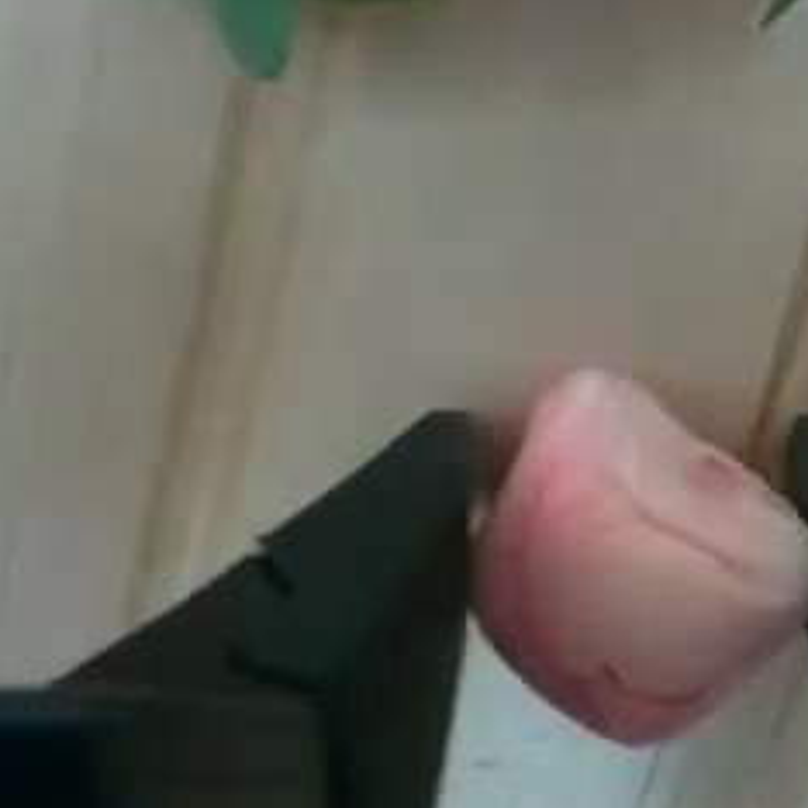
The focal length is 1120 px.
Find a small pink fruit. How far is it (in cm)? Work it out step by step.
Pixel: (640, 564)
Edges: (497, 471), (759, 669)
Span in the image = √((759 - 497)² + (669 - 471)²) = 328 px
Physical span ≈ 2.6 cm
Depth = focal length × physical span / span in the image = 1120 × 2.6 / 328 = 8.9 cm
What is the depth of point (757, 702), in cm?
11.3
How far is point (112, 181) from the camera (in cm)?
10.4
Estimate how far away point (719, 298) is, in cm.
10.6
